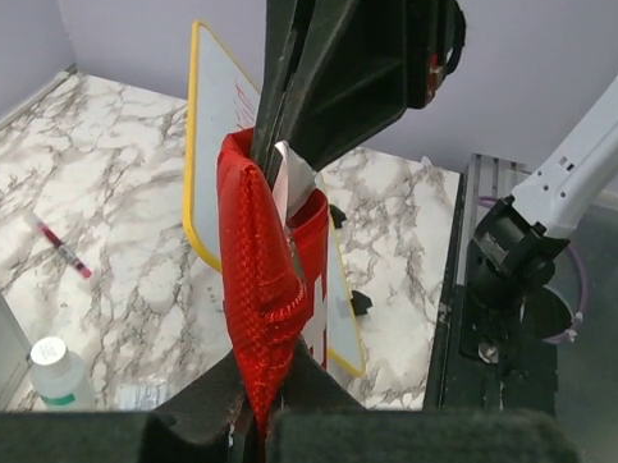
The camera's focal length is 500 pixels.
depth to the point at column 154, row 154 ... 78.2 cm
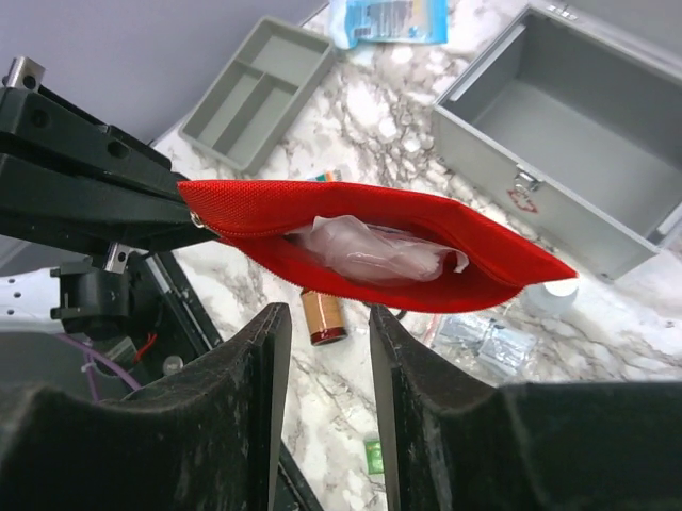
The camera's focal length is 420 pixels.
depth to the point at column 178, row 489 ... 6.1 cm
